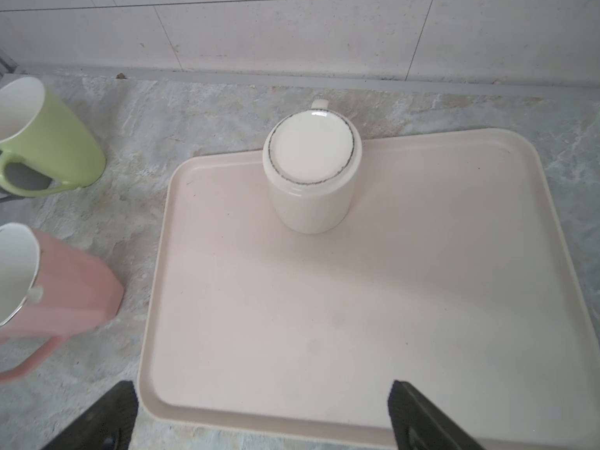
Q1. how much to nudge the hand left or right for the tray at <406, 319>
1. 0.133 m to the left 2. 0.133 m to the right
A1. 2

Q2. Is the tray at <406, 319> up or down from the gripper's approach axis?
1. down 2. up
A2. 1

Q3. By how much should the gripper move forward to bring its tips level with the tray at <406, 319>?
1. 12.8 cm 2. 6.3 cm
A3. 1

